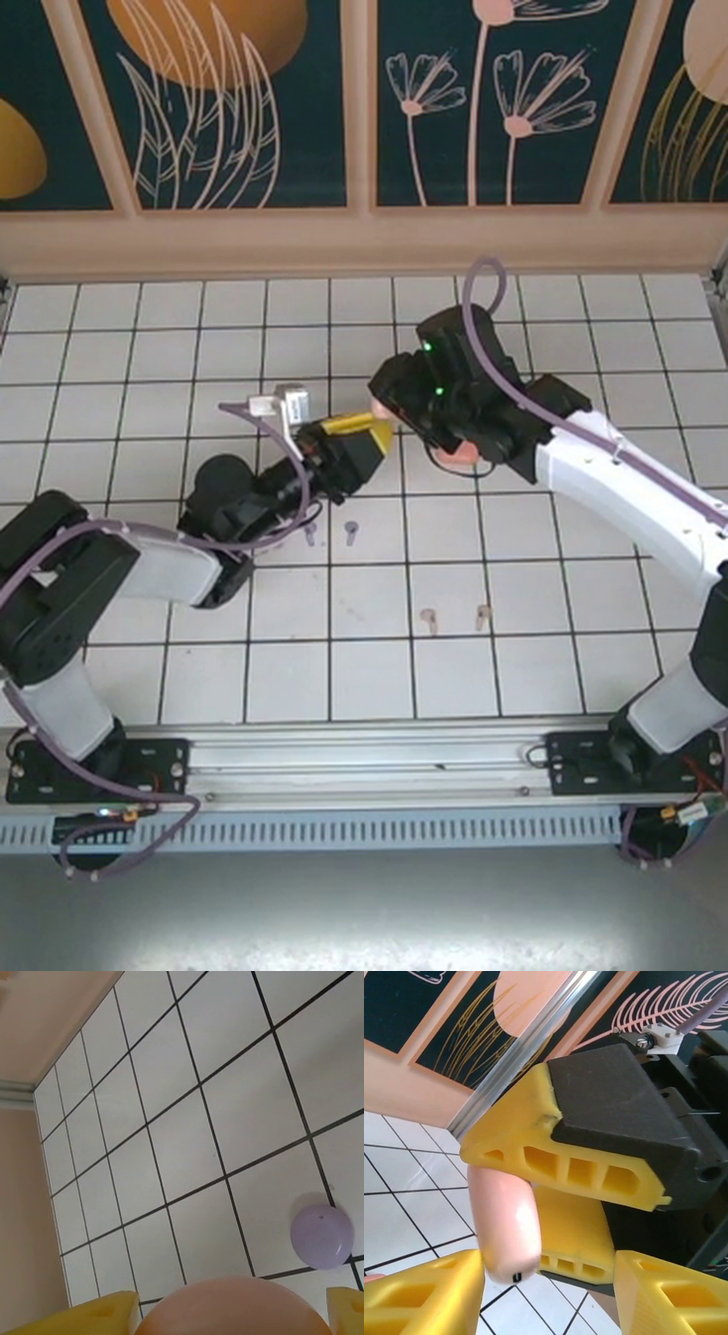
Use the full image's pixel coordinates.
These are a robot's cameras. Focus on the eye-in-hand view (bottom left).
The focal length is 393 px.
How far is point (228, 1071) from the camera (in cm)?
37.4
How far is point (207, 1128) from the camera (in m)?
0.396
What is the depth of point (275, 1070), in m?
0.337
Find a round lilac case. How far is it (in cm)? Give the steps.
Pixel: (322, 1236)
Edge pixels: (322, 1205), (322, 1269)
Size in pixels = 1269 − 1205 = 64 px
Real size ≈ 4.8 cm
Distance from the camera = focal length × real size / size in pixels = 393 × 4.8 / 64 = 29.5 cm
